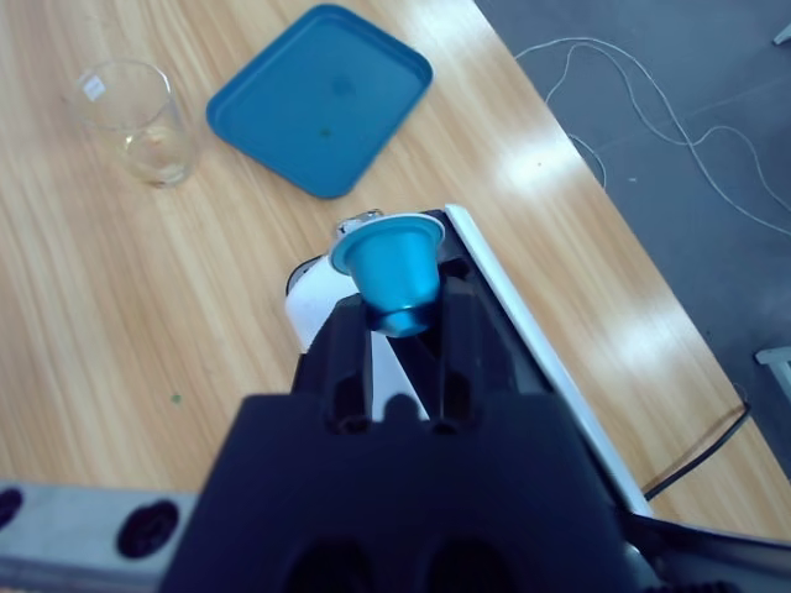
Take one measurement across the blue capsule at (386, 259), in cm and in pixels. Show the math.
Actual span ~ 3.7 cm
Edge pixels: (386, 216), (386, 335)
Span in pixels = 335 - 216 = 119 px
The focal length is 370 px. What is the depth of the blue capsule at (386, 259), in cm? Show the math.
Distance = focal length * actual span / span in pixels = 370 * 3.7 / 119 = 11.5 cm
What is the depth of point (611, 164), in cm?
151.2
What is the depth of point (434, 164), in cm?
42.1
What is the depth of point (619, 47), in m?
1.733
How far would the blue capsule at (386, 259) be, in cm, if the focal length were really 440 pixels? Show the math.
Distance = focal length * actual span / span in pixels = 440 * 3.7 / 119 = 13.7 cm
